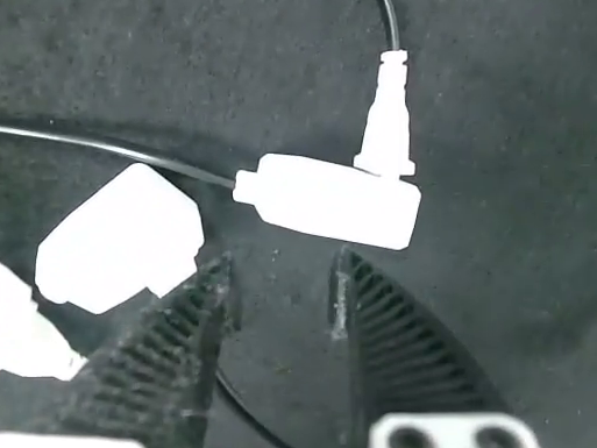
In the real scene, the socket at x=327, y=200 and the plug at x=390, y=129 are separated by 3.1 cm, point to point.
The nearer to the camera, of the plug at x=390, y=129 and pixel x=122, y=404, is pixel x=122, y=404.
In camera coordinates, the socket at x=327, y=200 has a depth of 16.4 cm.
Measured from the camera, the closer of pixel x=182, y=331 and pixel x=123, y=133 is pixel x=182, y=331.
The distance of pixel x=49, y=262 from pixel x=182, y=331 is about 8.6 cm.
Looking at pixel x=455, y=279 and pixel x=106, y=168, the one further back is pixel x=455, y=279.
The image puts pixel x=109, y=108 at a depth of 16.8 cm.
